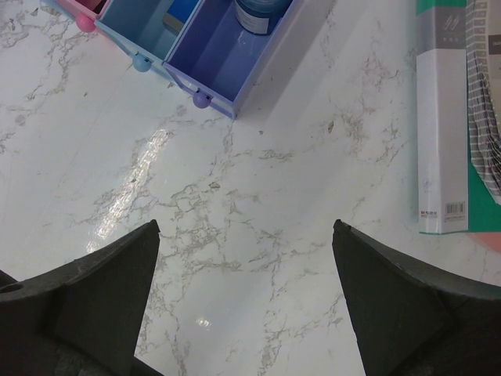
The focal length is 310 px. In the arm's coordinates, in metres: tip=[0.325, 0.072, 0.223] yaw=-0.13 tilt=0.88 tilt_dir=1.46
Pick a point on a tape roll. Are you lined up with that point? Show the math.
Tape roll: at (262, 12)
Where the gripper would land, going straight down: (250, 209)
Error right in the picture ≈ 0.014 m
Error up in the picture ≈ 0.193 m
Picture right, in the arm's axes = (cos(yaw), sin(yaw)) = (cos(-0.13), sin(-0.13)) = (0.992, -0.130)
Picture up, in the arm's axes = (-sin(yaw), cos(yaw)) = (0.130, 0.992)
Move = error right × picture right + error up × picture up = 0.014 × (0.992, -0.130) + 0.193 × (0.130, 0.992) = (0.039, 0.190) m
New position = tip + move = (0.325, 0.072) + (0.039, 0.190) = (0.364, 0.262) m
Distance to move = √(0.039² + 0.190²) = 0.194 m
Lined up (within 0.02 m)? 0.194 ≥ 0.02, so no
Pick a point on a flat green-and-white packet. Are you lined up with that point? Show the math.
Flat green-and-white packet: at (442, 117)
Where the gripper would land, going straight down: (250, 209)
Error right in the picture ≈ 0.197 m
Error up in the picture ≈ 0.094 m
Picture right, in the arm's axes = (cos(yaw), sin(yaw)) = (cos(-0.13), sin(-0.13)) = (0.992, -0.130)
Picture up, in the arm's axes = (-sin(yaw), cos(yaw)) = (0.130, 0.992)
Move = error right × picture right + error up × picture up = 0.197 × (0.992, -0.130) + 0.094 × (0.130, 0.992) = (0.208, 0.068) m
New position = tip + move = (0.325, 0.072) + (0.208, 0.068) = (0.533, 0.140) m
Distance to move = √(0.208² + 0.068²) = 0.219 m
Lined up (within 0.02 m)? 0.219 ≥ 0.02, so no
